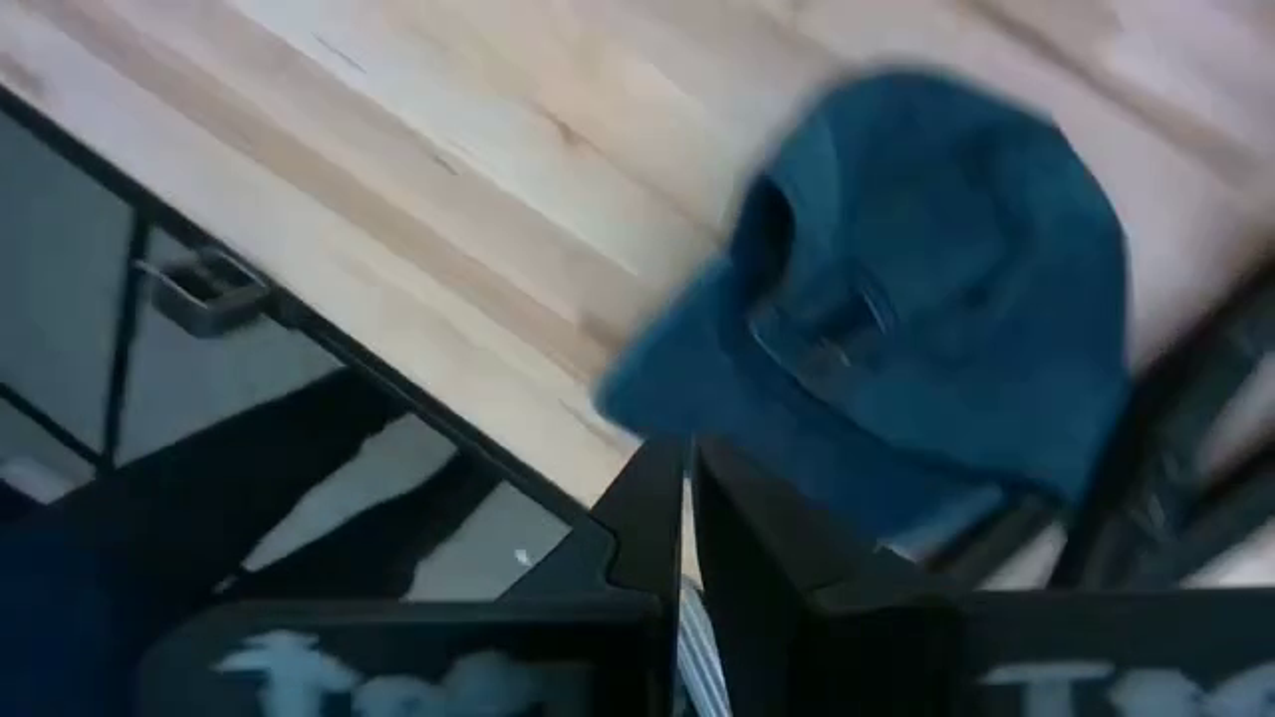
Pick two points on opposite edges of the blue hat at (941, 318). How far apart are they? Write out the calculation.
Actual size ≈ 16.4 cm
Opposite edges: (736, 231), (1125, 397)
Size in the image = √((1125 - 736)² + (397 - 231)²) = 423 px
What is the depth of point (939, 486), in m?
0.276
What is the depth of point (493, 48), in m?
0.317
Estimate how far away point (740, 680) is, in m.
0.080
